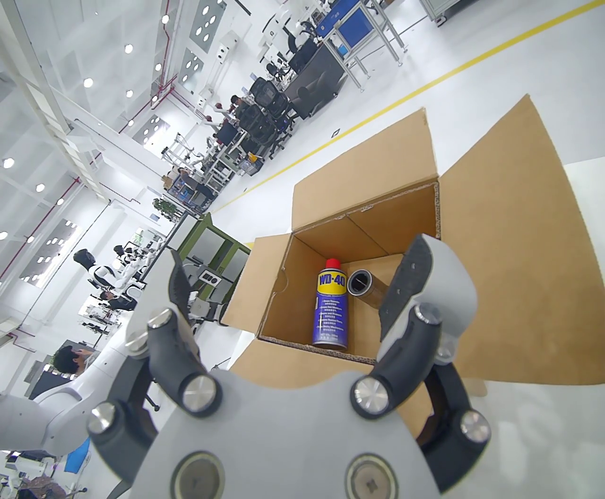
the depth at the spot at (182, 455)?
45 mm

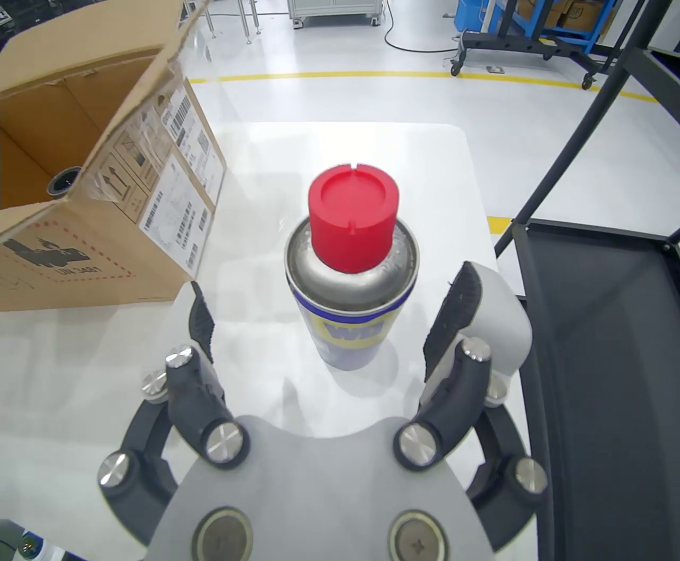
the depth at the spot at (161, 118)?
246 mm

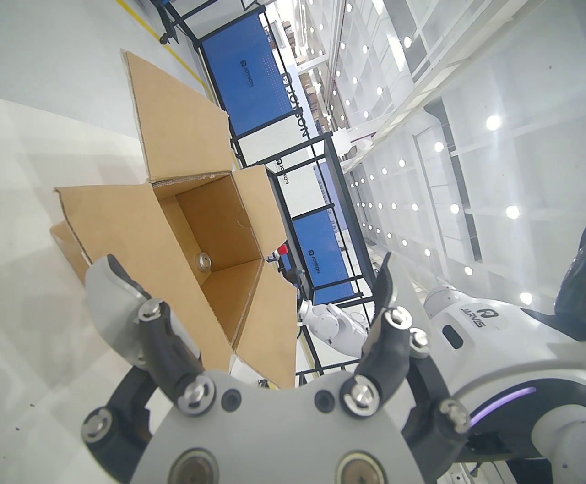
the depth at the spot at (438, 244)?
4817 mm

